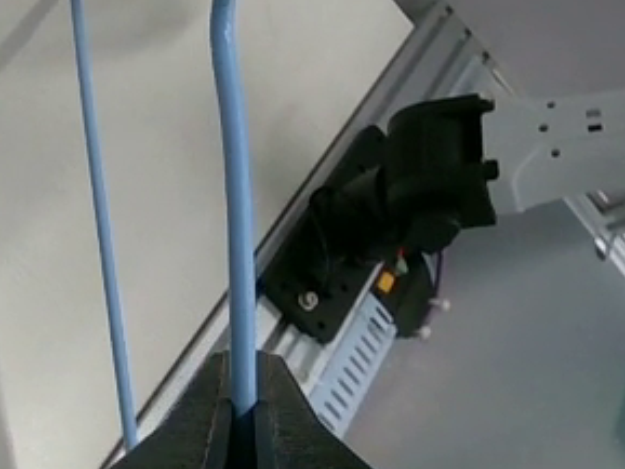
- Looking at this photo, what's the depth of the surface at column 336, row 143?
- 69 cm.
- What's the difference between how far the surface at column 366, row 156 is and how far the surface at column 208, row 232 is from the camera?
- 11 cm.
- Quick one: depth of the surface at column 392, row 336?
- 67 cm.
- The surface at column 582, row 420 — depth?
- 79 cm.
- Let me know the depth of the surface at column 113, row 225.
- 53 cm.
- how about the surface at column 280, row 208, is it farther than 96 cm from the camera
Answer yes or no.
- No.
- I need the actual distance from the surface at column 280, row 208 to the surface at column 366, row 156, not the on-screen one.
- 10 cm.
